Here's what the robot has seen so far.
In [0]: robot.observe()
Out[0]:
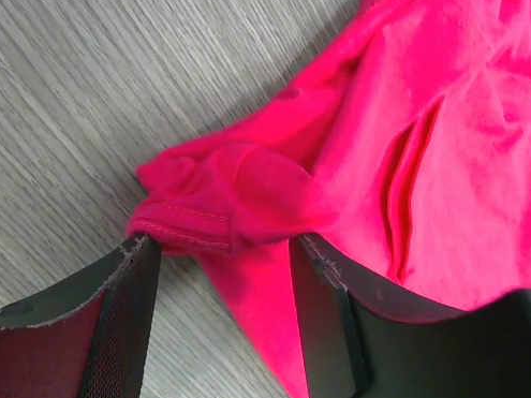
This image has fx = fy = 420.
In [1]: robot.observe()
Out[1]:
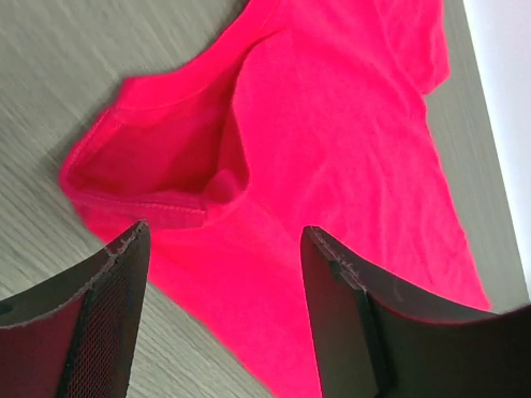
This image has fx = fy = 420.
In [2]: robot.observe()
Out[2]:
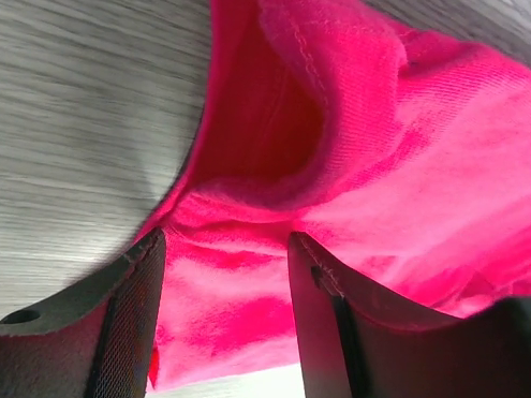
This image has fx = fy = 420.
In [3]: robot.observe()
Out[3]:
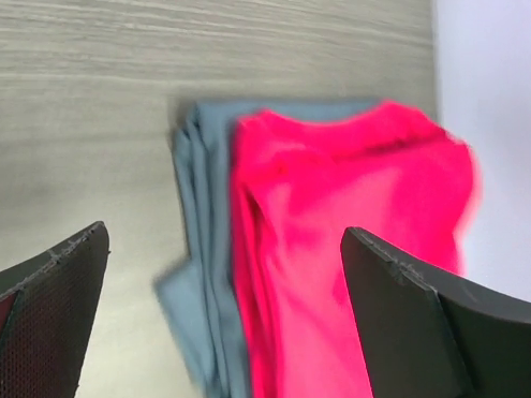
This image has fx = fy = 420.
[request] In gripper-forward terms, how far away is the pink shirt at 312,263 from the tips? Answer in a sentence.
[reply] That'd be 1.9 inches.
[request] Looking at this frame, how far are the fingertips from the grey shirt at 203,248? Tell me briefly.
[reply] About 5.1 inches straight-line.
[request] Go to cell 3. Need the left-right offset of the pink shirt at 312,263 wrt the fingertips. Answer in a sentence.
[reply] It's 2.0 inches to the right.
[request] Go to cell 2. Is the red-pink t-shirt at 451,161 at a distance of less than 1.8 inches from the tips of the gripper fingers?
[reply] no
